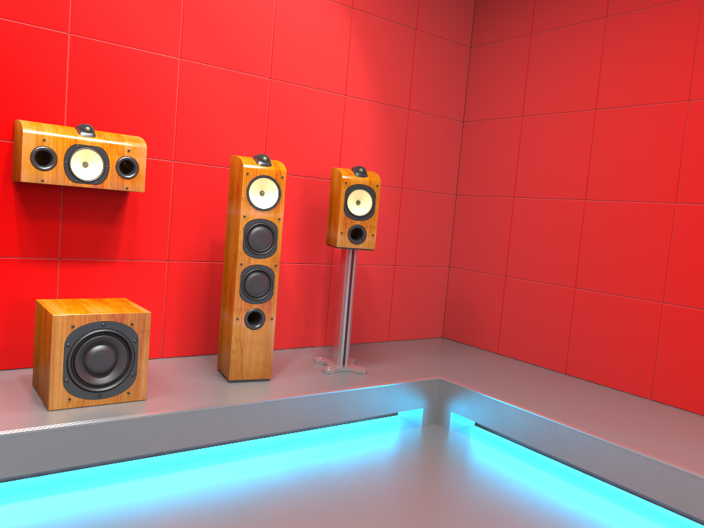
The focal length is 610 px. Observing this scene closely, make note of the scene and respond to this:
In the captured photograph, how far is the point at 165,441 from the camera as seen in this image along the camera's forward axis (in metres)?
2.34

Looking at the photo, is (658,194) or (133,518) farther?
(658,194)

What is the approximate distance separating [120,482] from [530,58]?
10.5ft

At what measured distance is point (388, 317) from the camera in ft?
13.0

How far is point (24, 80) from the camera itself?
103 inches

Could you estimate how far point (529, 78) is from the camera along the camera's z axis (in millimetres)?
3740

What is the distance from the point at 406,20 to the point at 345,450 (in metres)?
2.59

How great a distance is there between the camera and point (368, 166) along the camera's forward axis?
12.3 ft

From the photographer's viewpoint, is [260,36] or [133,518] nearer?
[133,518]

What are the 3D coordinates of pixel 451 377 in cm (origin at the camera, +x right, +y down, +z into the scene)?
(52, 60, 321)

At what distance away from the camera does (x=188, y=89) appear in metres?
3.03

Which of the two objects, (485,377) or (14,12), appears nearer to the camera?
(14,12)

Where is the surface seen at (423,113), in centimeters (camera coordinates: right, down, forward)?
(47, -98, 396)

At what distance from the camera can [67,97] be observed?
2.71 meters

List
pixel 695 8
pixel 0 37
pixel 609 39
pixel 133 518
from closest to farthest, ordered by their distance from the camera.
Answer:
pixel 133 518, pixel 0 37, pixel 695 8, pixel 609 39

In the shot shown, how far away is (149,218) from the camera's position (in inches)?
118

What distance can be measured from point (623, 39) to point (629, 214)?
936mm

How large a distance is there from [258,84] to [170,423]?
1.82 m

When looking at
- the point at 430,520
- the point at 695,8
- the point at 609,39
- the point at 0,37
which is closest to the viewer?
the point at 430,520

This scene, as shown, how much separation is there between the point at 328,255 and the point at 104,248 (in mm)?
1278

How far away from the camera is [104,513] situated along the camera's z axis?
2.04 meters

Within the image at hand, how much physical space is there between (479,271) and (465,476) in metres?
1.72

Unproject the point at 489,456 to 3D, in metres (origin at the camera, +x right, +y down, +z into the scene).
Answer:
(0.64, 0.89, 2.83)
